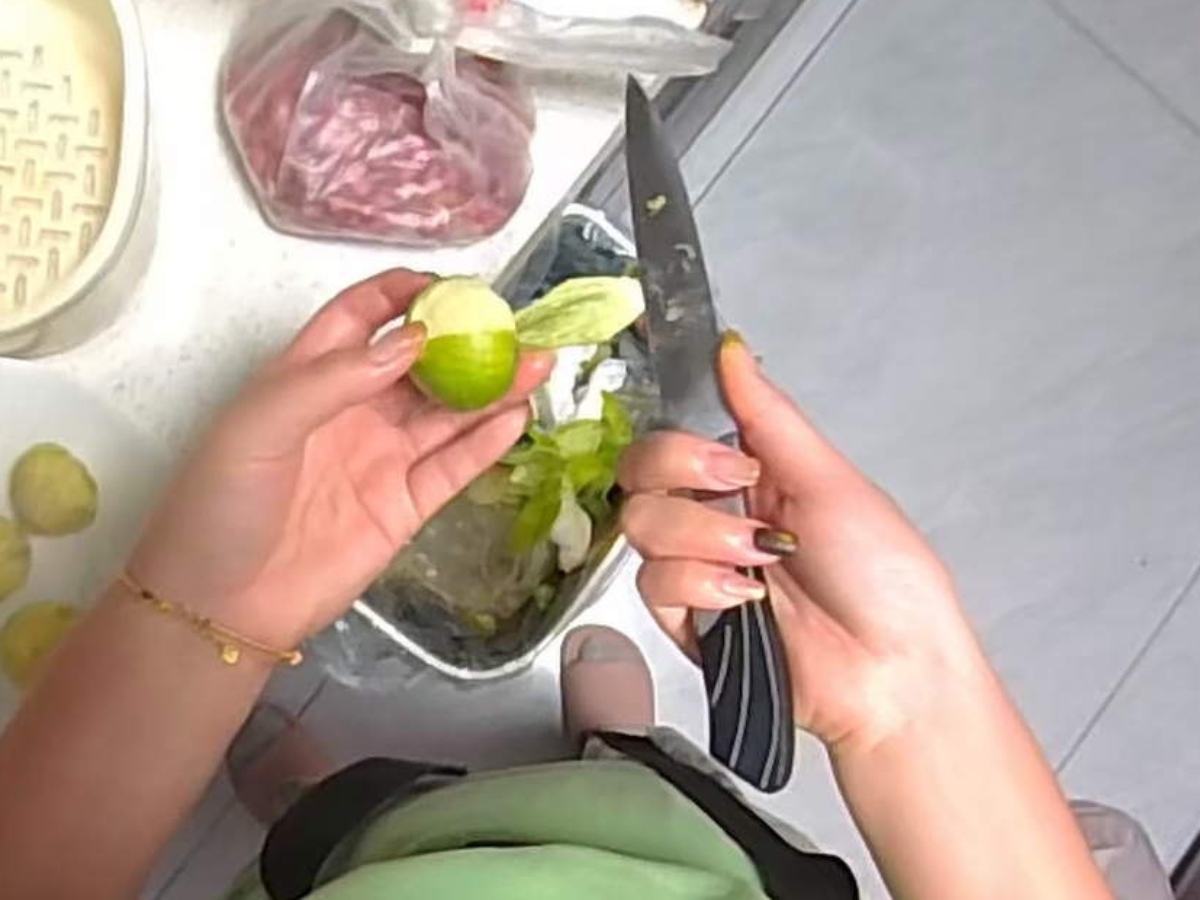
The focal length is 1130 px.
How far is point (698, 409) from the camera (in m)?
0.36
